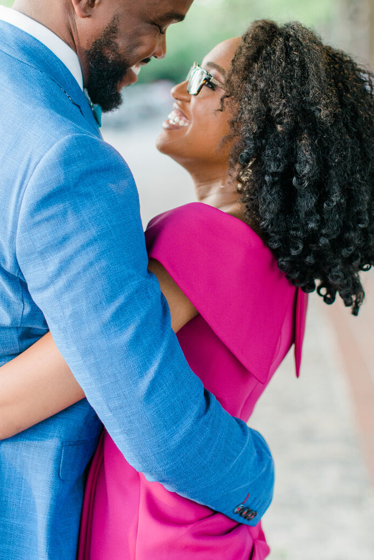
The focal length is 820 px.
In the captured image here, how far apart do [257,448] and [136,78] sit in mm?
830

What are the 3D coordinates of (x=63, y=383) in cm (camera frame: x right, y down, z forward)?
(-22, 18, 147)

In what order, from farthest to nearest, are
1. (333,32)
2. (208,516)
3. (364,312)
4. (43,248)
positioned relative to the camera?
1. (333,32)
2. (364,312)
3. (208,516)
4. (43,248)

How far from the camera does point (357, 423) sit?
5.60 m

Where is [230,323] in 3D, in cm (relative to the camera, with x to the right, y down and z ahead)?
(8, 8, 161)

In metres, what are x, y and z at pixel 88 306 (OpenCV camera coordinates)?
(-0.16, 0.04, 1.34)

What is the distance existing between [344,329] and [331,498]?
11.6ft

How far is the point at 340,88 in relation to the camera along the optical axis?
178 cm

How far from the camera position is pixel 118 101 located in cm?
182

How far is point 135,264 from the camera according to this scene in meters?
1.39

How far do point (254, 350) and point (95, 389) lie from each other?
399 millimetres

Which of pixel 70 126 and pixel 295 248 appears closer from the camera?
pixel 70 126

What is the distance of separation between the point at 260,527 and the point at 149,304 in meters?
0.74

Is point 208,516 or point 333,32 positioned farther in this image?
point 333,32

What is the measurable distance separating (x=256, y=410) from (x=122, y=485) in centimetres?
452

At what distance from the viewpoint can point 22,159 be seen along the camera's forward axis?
1.38m

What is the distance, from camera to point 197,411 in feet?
4.80

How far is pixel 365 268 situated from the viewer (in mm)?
1957

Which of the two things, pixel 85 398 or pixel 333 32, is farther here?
pixel 333 32

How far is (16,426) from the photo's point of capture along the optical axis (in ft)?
4.91

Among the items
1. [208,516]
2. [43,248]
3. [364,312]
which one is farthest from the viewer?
[364,312]

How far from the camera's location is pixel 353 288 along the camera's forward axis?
188 centimetres

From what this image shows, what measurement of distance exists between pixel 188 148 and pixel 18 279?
1.98ft
